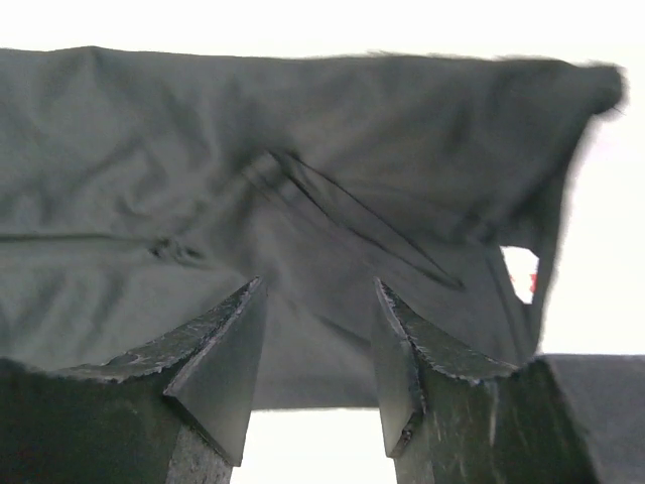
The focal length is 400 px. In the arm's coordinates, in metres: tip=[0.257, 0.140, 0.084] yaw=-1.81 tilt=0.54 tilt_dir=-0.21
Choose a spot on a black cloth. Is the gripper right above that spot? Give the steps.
Black cloth: pixel (166, 178)
Spot straight below the gripper: (325, 228)
Error right in the picture ≈ -0.085 m
Error up in the picture ≈ 0.028 m
Picture right, in the arm's axes = (cos(yaw), sin(yaw)) = (cos(-1.81), sin(-1.81)) = (-0.237, -0.972)
Picture up, in the arm's axes = (-sin(yaw), cos(yaw)) = (0.972, -0.237)
Move = error right × picture right + error up × picture up = -0.085 × (-0.237, -0.972) + 0.028 × (0.972, -0.237) = (0.047, 0.076) m
Target = tip + move = (0.257, 0.140) + (0.047, 0.076) = (0.304, 0.216) m
Length of the move = √(0.047² + 0.076²) = 0.089 m
Lined up (within 0.02 m)? 0.089 ≥ 0.02, so no
